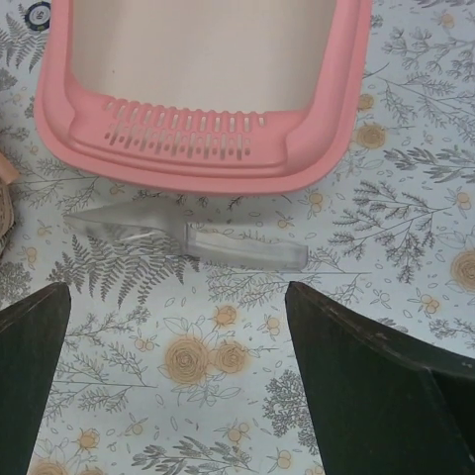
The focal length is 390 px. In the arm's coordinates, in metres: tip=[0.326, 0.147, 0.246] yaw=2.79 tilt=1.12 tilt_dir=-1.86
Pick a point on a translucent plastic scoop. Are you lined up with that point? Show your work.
Translucent plastic scoop: pixel (152, 222)
Where the gripper would land, going straight down: (209, 320)
Offset right in the picture: about -0.045 m
Offset up in the picture: about 0.082 m
Picture right, in the arm's axes = (cos(yaw), sin(yaw)) = (cos(2.79), sin(2.79)) = (-0.939, 0.344)
Picture up, in the arm's axes = (-sin(yaw), cos(yaw)) = (-0.344, -0.939)
Move = offset right * picture right + offset up * picture up = -0.045 * (-0.939, 0.344) + 0.082 * (-0.344, -0.939) = (0.014, -0.092) m
Target = tip + move = (0.326, 0.147) + (0.014, -0.092) = (0.340, 0.055) m
Length of the move = sqrt(0.014^2 + (-0.092)^2) = 0.093 m
Lined up (within 0.02 m)? 0.093 >= 0.02, so no
